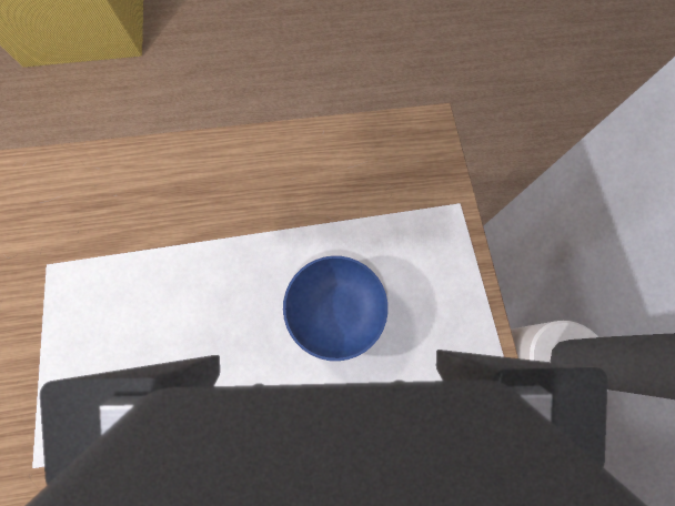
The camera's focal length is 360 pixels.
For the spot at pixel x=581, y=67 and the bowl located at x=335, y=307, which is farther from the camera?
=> The spot at pixel x=581, y=67
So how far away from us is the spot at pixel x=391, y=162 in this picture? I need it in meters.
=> Approximately 0.483 meters
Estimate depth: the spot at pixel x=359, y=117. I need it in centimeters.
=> Approximately 50.2 centimeters
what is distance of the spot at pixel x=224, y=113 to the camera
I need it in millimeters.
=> Approximately 1421 millimeters
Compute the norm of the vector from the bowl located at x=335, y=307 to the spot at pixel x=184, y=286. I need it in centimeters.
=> Approximately 18.1 centimeters
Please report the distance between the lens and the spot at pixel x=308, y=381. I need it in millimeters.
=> Approximately 402 millimeters
